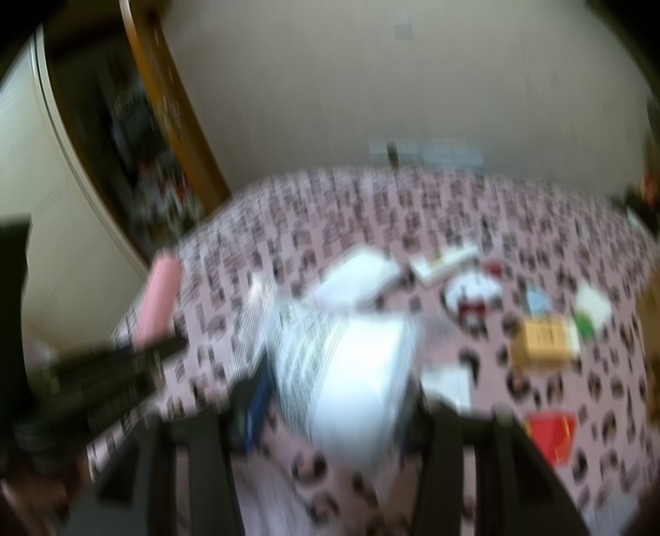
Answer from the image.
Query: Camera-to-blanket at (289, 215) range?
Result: Somewhere near 571mm.
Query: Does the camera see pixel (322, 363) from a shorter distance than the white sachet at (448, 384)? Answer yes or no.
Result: yes
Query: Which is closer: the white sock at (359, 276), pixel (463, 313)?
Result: Pixel (463, 313) is nearer the lens.
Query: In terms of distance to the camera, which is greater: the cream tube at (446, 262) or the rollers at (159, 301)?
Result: The cream tube is more distant.
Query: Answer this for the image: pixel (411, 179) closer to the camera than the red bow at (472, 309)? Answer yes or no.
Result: no
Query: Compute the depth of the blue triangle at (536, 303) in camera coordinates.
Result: About 239mm.
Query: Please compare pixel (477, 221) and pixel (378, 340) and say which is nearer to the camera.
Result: That's pixel (378, 340).
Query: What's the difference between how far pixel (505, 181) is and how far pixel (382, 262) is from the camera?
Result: The gap is 150mm.
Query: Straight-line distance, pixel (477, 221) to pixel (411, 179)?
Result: 225mm or so.
